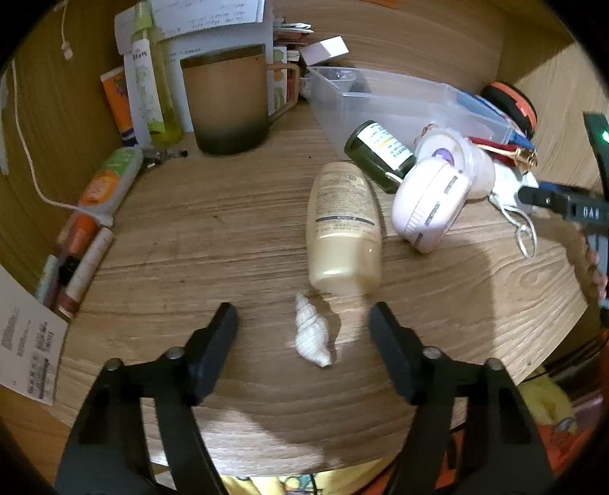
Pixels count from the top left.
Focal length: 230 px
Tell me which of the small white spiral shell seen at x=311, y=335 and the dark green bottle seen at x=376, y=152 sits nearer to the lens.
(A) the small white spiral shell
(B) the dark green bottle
(A) the small white spiral shell

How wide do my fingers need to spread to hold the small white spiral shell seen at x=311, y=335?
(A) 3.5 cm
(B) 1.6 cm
(B) 1.6 cm

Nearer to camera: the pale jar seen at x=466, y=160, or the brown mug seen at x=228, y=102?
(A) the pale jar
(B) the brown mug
(A) the pale jar

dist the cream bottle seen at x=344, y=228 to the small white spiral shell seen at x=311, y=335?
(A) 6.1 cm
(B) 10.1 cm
(A) 6.1 cm

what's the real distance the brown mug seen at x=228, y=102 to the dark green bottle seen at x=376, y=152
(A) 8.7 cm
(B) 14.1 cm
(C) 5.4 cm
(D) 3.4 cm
(B) 14.1 cm

